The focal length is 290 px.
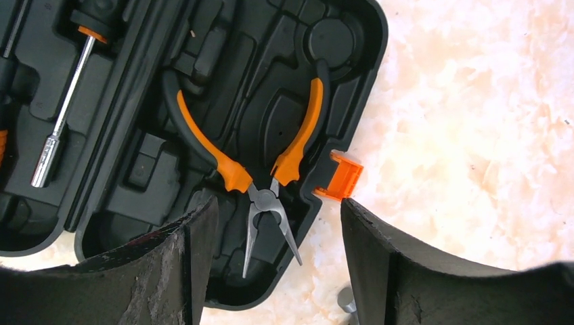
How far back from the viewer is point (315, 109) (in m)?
0.210

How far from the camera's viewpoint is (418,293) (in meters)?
0.064

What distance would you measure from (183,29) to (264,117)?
79 millimetres

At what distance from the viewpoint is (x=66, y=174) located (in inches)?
7.58

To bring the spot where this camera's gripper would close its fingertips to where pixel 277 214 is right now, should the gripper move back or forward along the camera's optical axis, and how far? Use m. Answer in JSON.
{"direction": "forward", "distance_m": 0.066}

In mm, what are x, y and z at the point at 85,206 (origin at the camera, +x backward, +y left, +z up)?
(-190, 132, -28)

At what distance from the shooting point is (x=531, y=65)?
0.279m

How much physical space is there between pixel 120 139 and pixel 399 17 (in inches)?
9.13

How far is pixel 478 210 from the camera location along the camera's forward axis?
30.0 cm

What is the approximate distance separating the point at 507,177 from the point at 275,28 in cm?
27.9

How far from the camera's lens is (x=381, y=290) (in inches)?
3.46

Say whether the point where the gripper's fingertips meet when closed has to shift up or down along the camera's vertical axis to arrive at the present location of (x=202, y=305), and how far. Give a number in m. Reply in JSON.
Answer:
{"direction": "down", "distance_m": 0.038}

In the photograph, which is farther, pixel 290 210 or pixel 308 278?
pixel 308 278

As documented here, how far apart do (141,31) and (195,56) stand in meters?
0.035

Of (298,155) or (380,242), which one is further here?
(298,155)

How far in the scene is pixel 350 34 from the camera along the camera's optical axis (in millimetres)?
218

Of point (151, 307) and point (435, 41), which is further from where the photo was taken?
point (435, 41)

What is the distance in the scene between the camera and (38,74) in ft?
0.580

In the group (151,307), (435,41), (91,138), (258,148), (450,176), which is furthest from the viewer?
(450,176)

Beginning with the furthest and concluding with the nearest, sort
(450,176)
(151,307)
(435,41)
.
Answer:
(450,176), (435,41), (151,307)

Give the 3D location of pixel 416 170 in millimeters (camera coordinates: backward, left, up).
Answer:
(-273, -121, -6)

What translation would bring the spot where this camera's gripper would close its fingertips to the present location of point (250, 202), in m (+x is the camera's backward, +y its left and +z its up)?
(-0.076, 0.024, -0.008)

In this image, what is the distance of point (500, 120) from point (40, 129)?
1.252 ft

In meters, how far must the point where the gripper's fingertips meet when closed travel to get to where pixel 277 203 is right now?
0.065

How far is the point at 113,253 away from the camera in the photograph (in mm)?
82

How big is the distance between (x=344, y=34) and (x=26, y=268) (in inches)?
11.54

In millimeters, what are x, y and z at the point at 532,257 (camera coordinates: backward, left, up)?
(-331, -281, -107)
